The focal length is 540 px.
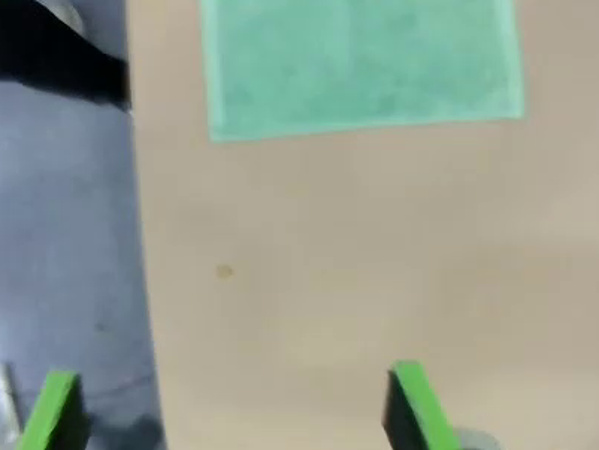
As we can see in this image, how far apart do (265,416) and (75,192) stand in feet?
4.177

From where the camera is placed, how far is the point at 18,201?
1.700m

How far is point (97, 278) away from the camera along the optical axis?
5.486ft

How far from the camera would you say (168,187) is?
0.613m

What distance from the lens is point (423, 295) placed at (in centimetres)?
56.6

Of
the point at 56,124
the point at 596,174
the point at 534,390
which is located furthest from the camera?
the point at 56,124

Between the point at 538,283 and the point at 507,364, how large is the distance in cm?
9.5

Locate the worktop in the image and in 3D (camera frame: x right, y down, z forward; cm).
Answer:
[387,283], at (9.5, 6.2, 57.2)

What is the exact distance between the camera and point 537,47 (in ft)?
1.666

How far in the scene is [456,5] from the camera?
52.0cm

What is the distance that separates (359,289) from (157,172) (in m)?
0.265

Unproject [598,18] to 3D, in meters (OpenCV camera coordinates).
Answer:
(0.322, -0.215, 0.488)

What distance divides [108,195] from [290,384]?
119.9 centimetres

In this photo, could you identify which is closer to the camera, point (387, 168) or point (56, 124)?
point (387, 168)

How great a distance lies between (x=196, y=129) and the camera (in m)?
0.596

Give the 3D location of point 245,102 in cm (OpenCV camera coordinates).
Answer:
(-5.7, -13.4, 58.0)

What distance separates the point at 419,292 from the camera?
0.566 metres

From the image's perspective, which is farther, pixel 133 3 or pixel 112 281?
pixel 112 281
